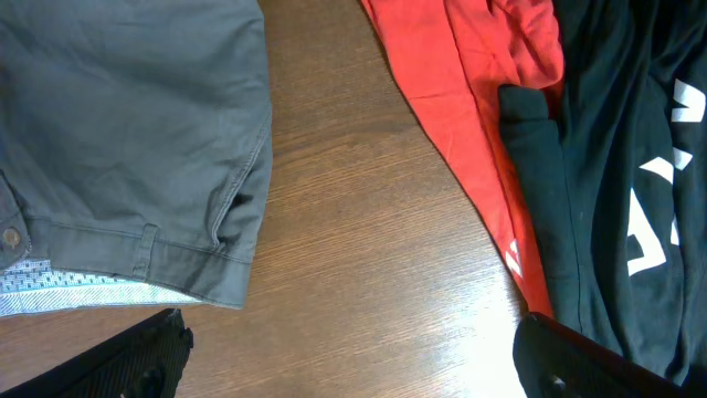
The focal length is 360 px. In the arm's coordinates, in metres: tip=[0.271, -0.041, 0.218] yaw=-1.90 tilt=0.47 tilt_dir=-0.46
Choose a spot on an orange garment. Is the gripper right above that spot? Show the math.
Orange garment: at (467, 45)
Where the gripper would land: (335, 247)
Error right in the image ≈ 0.114 m
Error up in the image ≈ 0.176 m
Image right, in the arm's axes = (cos(yaw), sin(yaw)) = (cos(-1.90), sin(-1.90)) = (-0.323, -0.946)
Image up, in the arm's axes = (-sin(yaw), cos(yaw)) = (0.946, -0.323)
Move = error right × image right + error up × image up = 0.114 × (-0.323, -0.946) + 0.176 × (0.946, -0.323) = (0.130, -0.165) m
Target = tip + move = (0.271, -0.041) + (0.130, -0.165) = (0.401, -0.206) m
Distance to move = √(0.130² + (-0.165)²) = 0.210 m
Lined up (within 0.02 m)? 0.210 ≥ 0.02, so no
